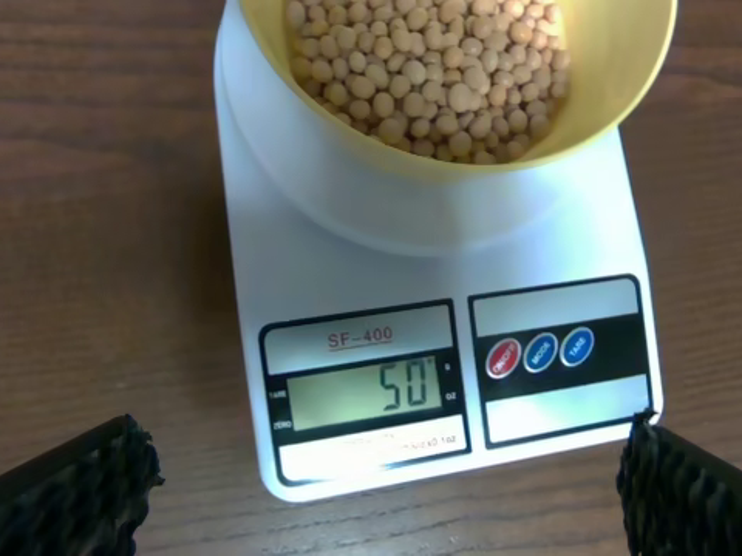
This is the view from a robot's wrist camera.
Operator: What length does the display have? Measure in inches. Digits only.
Robot: 2.0
Operator: What distance separates the white scale from the camera? Measure in inches. Digits only.
Robot: 7.0
Operator: How broad is the display? Measure in inches. Digits only.
Robot: 0.7
